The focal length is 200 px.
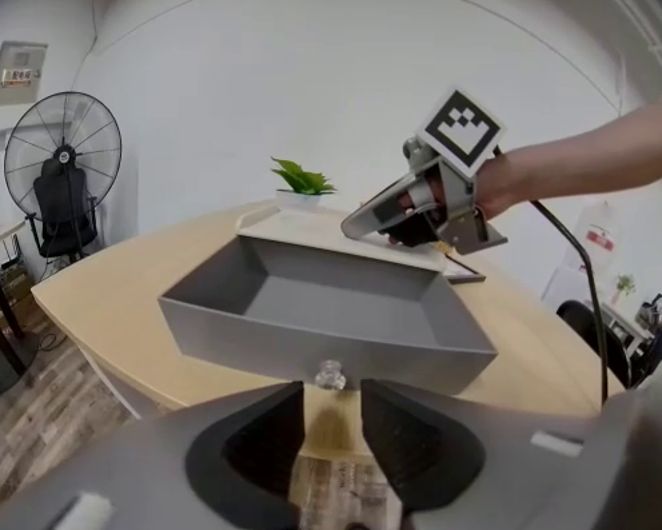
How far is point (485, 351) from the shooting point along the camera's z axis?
4.38 inches

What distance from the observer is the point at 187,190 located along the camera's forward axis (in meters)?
1.06

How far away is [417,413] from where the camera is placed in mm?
54

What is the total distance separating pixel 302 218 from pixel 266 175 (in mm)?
836

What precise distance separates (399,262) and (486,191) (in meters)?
0.12

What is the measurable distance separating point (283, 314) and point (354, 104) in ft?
3.32

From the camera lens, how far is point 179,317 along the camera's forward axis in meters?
0.11

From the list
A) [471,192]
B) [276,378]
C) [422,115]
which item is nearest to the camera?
[276,378]

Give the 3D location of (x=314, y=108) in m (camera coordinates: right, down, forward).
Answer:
(-0.076, -0.741, 0.836)

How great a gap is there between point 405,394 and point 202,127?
1406 millimetres

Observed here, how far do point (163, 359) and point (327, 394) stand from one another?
134 millimetres

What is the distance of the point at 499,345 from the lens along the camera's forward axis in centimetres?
21.3

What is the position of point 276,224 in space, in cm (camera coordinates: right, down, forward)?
(-6.7, -5.1, 24.6)

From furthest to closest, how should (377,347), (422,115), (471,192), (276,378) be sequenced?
(422,115)
(471,192)
(276,378)
(377,347)

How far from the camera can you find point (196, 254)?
296mm

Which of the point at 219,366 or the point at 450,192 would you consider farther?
the point at 450,192

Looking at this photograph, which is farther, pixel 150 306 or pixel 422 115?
pixel 422 115

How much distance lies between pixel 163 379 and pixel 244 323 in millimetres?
87

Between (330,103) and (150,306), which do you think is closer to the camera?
(150,306)

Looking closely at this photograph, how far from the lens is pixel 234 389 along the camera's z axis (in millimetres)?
117

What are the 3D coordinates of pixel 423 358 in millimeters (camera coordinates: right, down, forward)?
(60, 59, 114)

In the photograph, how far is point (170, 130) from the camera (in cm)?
92.9

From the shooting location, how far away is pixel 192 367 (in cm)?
12.4
